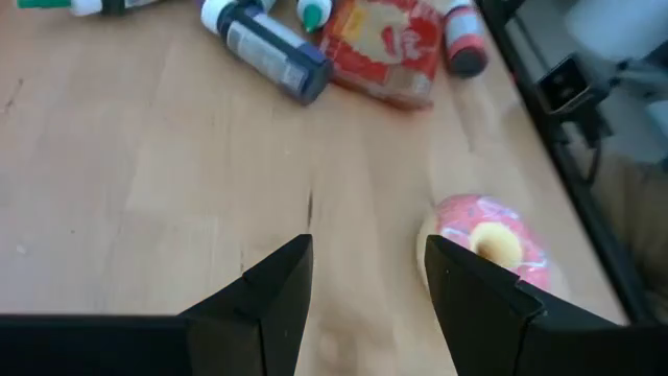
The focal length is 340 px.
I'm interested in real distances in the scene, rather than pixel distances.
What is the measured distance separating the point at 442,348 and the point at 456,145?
16.0 centimetres

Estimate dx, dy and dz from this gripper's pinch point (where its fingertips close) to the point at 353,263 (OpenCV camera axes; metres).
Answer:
(-0.001, 0.023, 0.086)

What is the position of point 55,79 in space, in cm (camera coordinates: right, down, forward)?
(-16.5, -6.5, 19.6)

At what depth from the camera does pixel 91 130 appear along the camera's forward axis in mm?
187

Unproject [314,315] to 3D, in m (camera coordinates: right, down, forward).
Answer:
(-0.012, 0.064, 0.174)

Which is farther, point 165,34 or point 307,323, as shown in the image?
point 165,34

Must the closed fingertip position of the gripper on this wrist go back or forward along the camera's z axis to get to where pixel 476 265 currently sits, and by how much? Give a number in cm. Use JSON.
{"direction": "back", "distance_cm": 2.8}

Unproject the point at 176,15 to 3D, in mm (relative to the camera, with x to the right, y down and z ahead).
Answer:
(-122, -134, 254)

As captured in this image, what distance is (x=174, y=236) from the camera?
0.565ft

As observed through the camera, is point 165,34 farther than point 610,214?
No

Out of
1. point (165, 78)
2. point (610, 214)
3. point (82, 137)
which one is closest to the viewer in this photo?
point (82, 137)

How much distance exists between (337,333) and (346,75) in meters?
0.186

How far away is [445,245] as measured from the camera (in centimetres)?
9.6

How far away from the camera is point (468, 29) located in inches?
12.76

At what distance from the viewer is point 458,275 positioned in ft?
0.269

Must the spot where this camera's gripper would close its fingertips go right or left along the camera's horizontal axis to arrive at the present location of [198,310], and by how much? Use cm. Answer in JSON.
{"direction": "left", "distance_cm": 3.5}

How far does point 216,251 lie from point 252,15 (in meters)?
0.162

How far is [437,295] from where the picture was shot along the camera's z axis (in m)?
0.095

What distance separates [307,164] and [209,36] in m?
0.130

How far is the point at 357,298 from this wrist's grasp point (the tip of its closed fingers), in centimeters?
8.6

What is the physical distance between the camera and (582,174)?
1.013 feet

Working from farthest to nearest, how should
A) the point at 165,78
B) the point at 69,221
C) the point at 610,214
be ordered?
the point at 610,214 → the point at 165,78 → the point at 69,221

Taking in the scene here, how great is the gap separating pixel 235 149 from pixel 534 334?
0.188m

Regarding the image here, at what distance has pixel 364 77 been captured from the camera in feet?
0.853

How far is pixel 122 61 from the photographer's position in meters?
0.217

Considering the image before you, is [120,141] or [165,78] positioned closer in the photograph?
[120,141]
